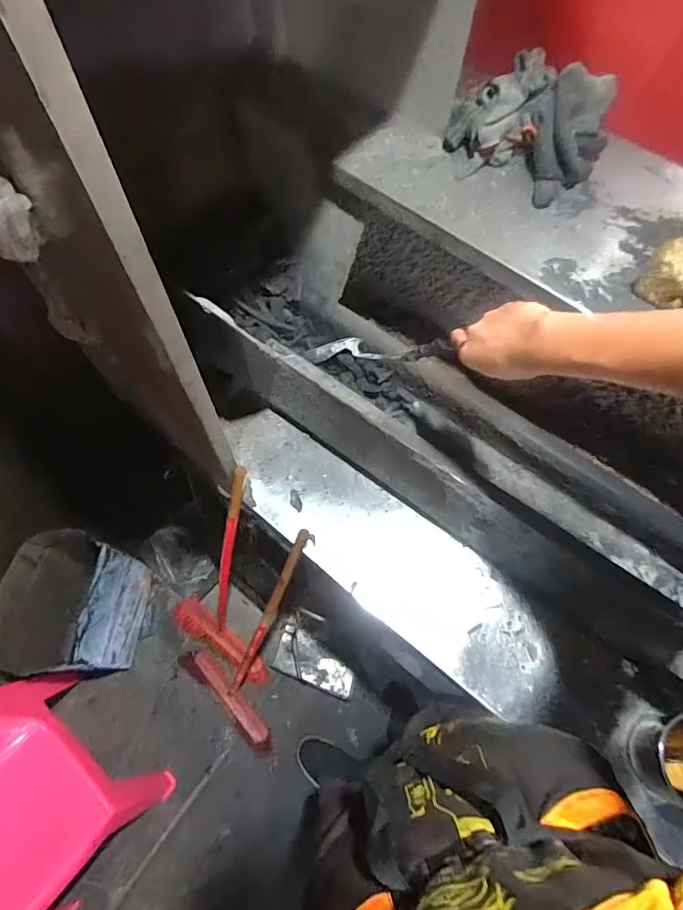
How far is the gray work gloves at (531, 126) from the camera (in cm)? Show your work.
Edge pixels: (614, 74), (533, 206)
Actual size ≈ 21.3 cm
Size in pixels = √((614 − 533)² + (206 − 74)²) = 155 px
Focal length ≈ 500 px
Depth = focal length × actual size / size in pixels = 500 × 21.3 / 155 = 68.7 cm
